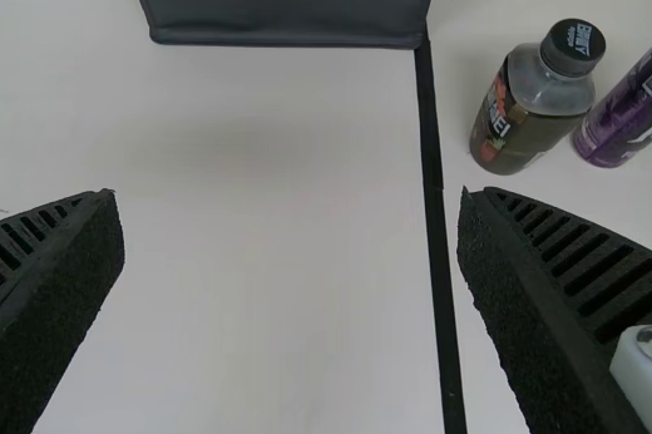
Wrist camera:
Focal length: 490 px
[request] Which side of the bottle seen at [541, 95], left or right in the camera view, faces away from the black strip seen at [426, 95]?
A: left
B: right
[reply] B
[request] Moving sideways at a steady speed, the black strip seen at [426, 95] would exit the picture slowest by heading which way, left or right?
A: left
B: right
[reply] A
